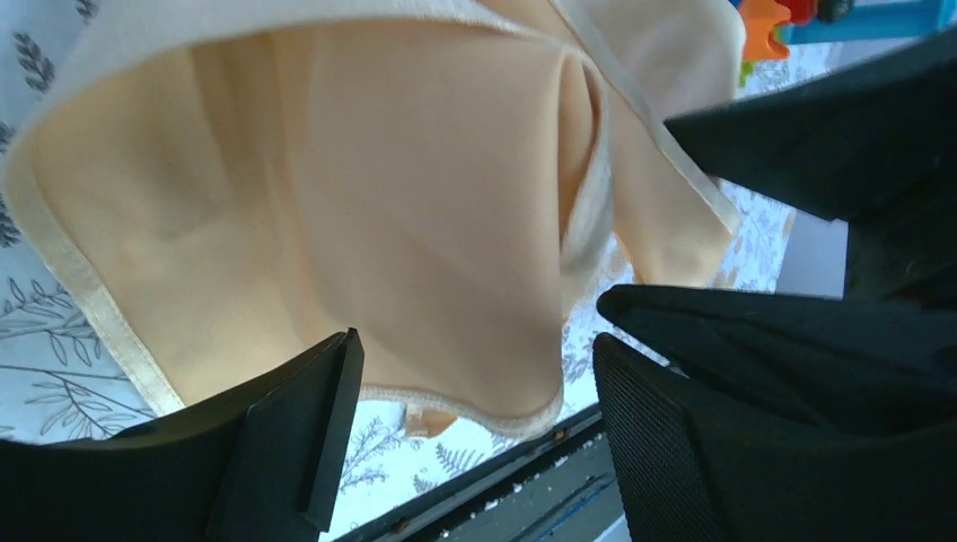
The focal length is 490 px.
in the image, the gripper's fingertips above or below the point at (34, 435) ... above
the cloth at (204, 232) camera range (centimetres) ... 15.1
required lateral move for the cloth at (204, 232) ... left
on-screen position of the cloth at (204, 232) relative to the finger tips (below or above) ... above
